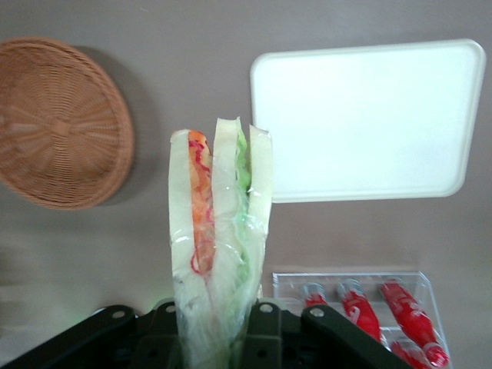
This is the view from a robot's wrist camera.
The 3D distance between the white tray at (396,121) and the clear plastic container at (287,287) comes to 0.40 metres.
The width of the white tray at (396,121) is 0.36 metres.
